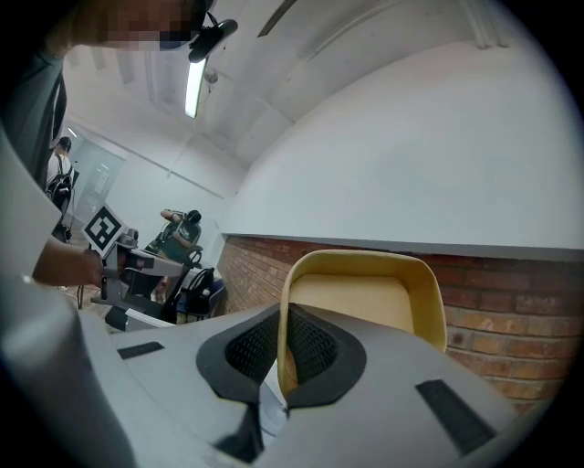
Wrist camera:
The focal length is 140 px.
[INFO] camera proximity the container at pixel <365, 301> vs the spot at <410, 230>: the container at pixel <365, 301>
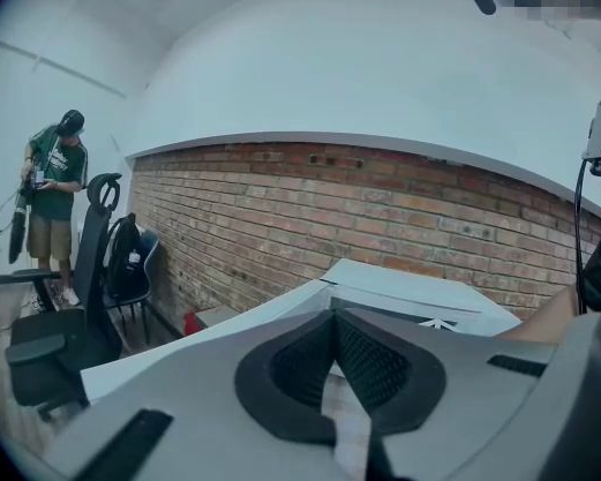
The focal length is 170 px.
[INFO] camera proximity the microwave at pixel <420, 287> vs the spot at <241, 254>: the microwave at pixel <420, 287>
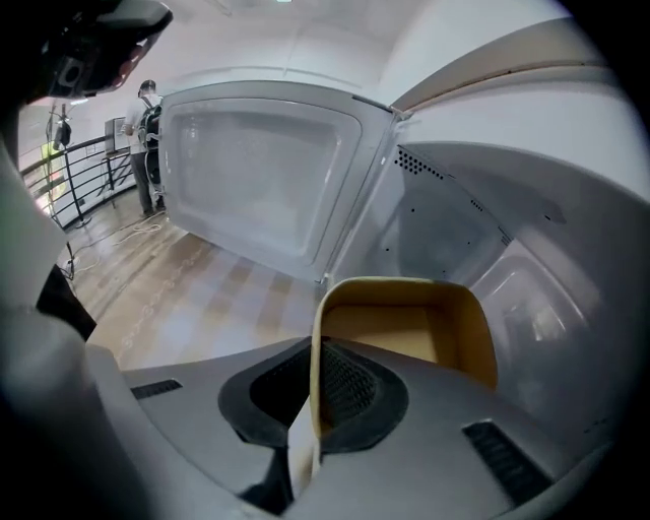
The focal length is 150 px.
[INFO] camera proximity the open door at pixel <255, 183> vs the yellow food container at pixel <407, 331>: the yellow food container
